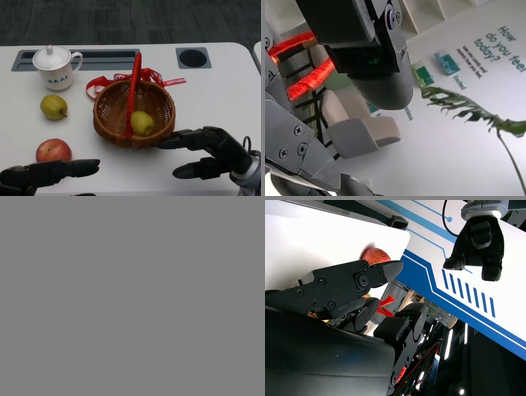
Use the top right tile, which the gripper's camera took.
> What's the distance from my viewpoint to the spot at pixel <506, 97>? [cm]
329.8 cm
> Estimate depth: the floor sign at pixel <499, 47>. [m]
3.716 m
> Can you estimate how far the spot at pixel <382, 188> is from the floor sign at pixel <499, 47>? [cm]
173.4 cm
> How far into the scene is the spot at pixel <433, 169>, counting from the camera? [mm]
3050 mm
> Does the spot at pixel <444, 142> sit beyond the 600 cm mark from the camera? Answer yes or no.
No
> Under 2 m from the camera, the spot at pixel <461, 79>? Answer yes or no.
No
